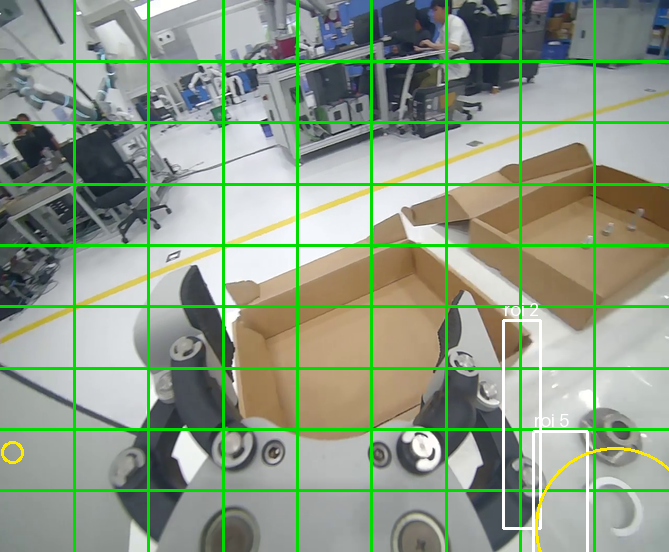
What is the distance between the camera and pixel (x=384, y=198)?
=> 204 cm
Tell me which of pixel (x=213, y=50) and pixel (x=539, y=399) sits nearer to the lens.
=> Pixel (x=539, y=399)
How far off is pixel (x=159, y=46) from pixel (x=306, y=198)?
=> 567 cm
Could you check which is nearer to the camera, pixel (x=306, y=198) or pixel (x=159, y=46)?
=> Pixel (x=306, y=198)
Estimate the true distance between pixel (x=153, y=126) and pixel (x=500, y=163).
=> 680 cm
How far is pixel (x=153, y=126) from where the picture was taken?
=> 541 cm
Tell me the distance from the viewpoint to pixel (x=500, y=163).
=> 206 cm
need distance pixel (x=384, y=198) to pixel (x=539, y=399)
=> 196 cm
